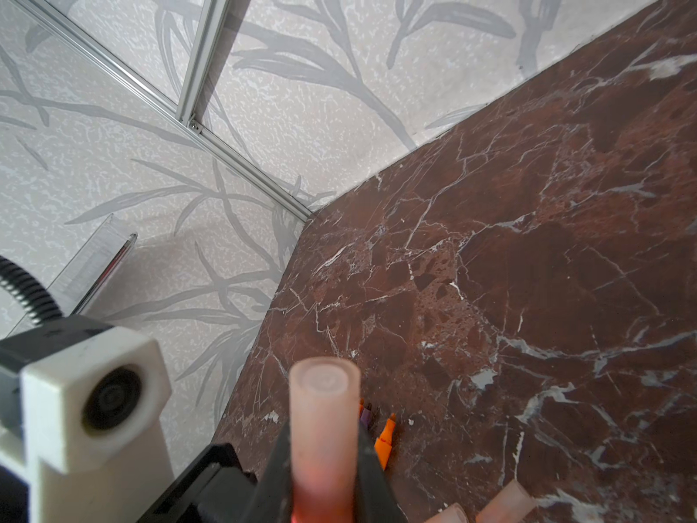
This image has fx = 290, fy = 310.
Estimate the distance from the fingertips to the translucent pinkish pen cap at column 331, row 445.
I estimate 3.7 centimetres.
